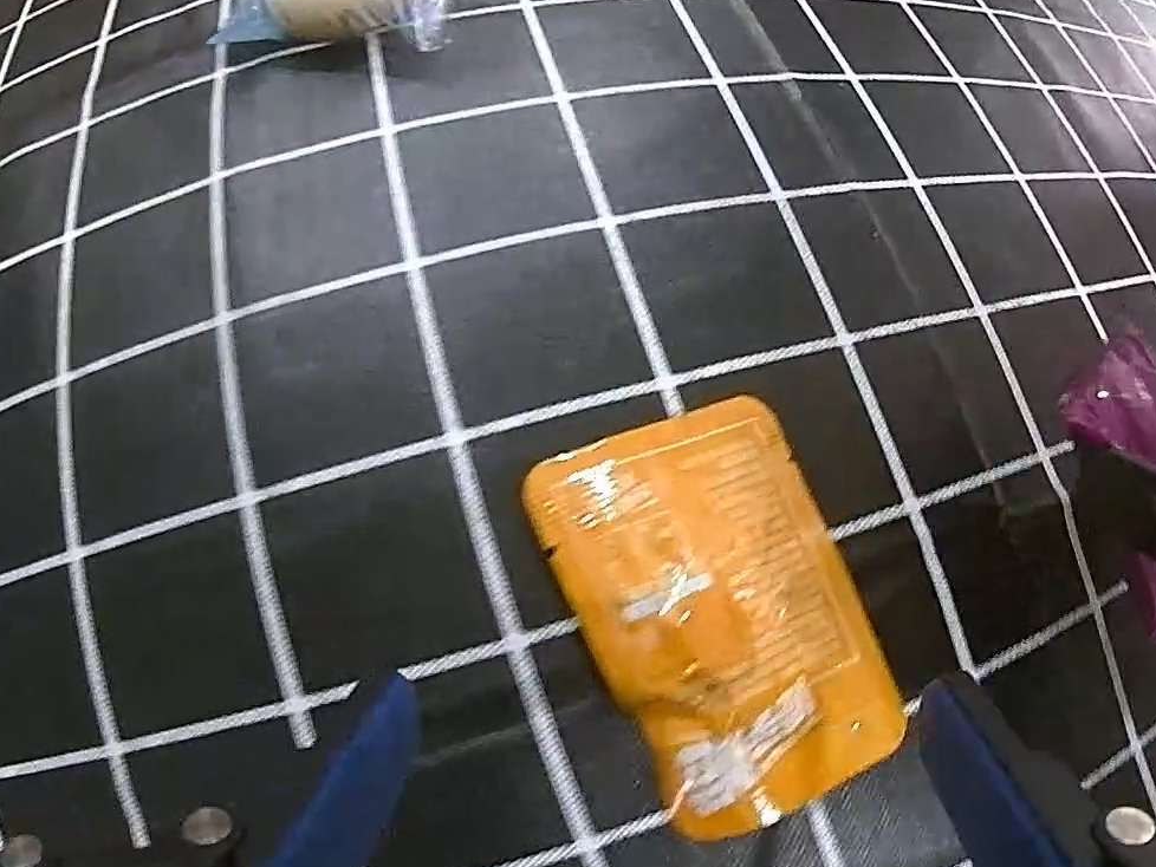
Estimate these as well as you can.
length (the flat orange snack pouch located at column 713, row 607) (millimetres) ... 87
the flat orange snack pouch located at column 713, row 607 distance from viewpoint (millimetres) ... 143
